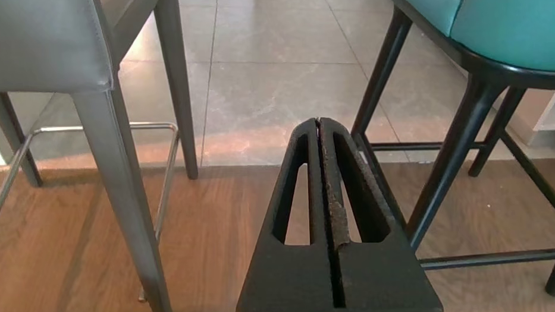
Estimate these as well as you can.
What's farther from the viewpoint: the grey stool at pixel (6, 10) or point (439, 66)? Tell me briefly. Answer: Looks like point (439, 66).
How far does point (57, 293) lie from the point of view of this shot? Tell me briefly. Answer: I'd say 31.0 inches.
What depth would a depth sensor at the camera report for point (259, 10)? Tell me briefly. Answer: About 76.1 inches.
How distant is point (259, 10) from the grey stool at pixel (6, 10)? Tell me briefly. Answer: Around 68.5 inches.
